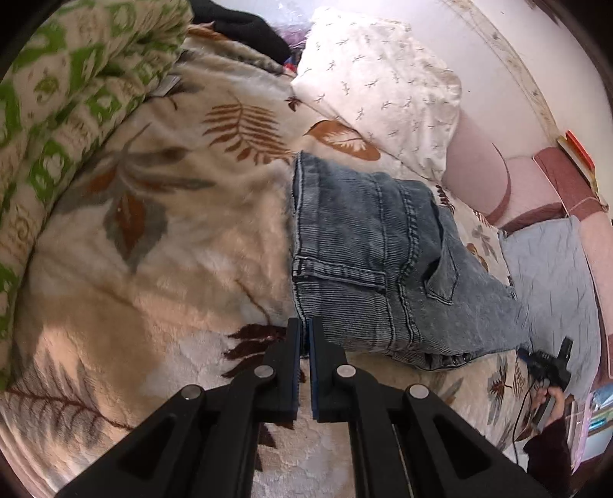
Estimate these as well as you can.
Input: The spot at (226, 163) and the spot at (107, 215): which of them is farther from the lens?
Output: The spot at (226, 163).
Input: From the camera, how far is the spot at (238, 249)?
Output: About 17.5 centimeters.
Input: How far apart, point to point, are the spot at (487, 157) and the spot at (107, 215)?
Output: About 83.6 centimeters.
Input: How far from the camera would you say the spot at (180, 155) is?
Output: About 18.3 centimeters.
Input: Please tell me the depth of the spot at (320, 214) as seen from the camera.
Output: About 17.0 centimeters.
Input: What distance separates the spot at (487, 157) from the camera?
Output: About 48.9 centimeters.
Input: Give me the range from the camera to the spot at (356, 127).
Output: About 36.0 centimeters.
